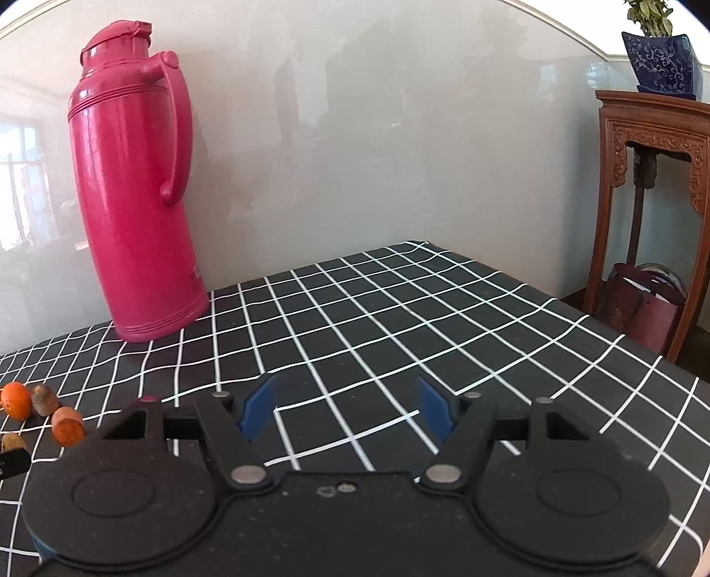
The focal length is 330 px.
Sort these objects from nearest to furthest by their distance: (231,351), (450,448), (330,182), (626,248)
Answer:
(450,448) → (231,351) → (330,182) → (626,248)

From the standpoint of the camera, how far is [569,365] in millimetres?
215

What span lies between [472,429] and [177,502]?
6.5 centimetres

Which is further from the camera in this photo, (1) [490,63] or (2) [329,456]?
(1) [490,63]

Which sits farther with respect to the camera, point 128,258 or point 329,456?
point 128,258

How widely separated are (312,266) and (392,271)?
12.3cm

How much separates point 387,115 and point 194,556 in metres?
0.551

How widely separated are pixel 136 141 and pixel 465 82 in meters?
0.550

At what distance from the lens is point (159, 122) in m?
0.272

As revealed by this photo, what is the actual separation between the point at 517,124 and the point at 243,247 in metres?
0.602

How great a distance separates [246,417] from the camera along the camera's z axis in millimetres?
90

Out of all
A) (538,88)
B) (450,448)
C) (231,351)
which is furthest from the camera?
(538,88)

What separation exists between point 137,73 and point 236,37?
184 mm

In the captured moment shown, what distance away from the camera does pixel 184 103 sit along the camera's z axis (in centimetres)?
25.4

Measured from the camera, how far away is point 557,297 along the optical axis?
2.670ft

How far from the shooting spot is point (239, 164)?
1.353ft

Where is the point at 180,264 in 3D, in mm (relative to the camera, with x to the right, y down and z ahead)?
(-189, -41, 336)

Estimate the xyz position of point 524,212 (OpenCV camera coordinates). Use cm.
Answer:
(39.5, -19.9, 64.9)

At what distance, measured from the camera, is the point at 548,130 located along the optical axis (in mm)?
603

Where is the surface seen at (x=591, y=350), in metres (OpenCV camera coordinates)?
(0.207, 0.042, 0.224)

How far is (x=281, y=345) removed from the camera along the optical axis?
11.72 inches

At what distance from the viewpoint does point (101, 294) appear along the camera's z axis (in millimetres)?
390
